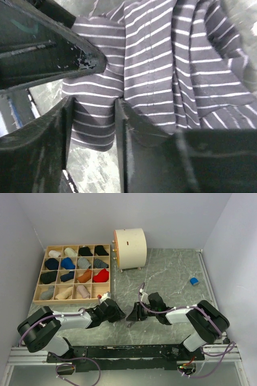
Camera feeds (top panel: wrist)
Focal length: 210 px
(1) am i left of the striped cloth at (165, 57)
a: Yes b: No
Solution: a
